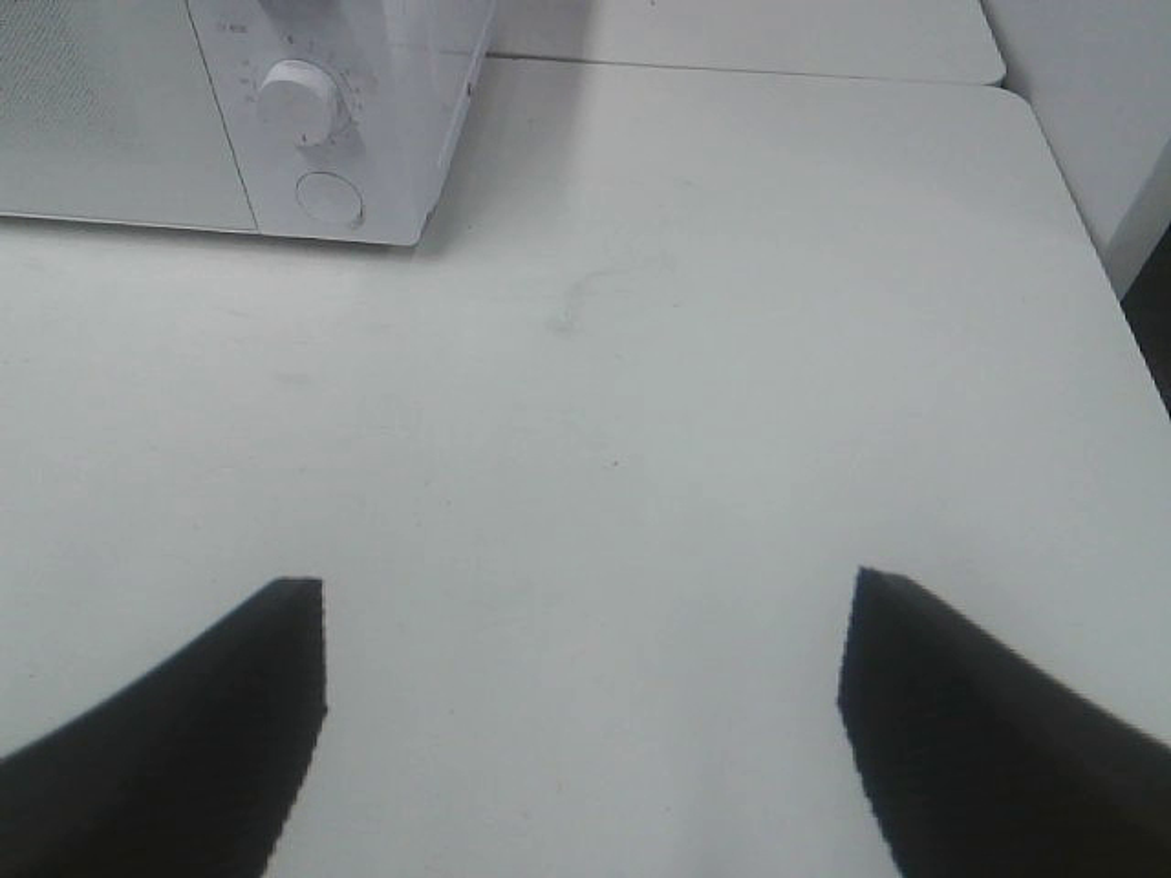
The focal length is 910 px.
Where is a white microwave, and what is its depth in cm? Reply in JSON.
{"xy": [110, 110], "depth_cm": 47.4}
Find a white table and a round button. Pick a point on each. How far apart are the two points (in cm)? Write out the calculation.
White table: pixel (730, 366), depth ≈ 49.1 cm
Round button: pixel (330, 198), depth ≈ 50.1 cm
Difference in the image plane ≈ 23.6 cm
Depth difference = 50.1 - 49.1 = 1.0 cm
Straight-line distance = sqrt(difference in the image plane^2 + depth difference^2) = sqrt(23.6^2 + 1.0^2) = 23.6 cm
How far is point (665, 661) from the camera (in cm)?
38.1
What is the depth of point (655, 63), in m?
0.691
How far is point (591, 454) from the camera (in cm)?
44.9
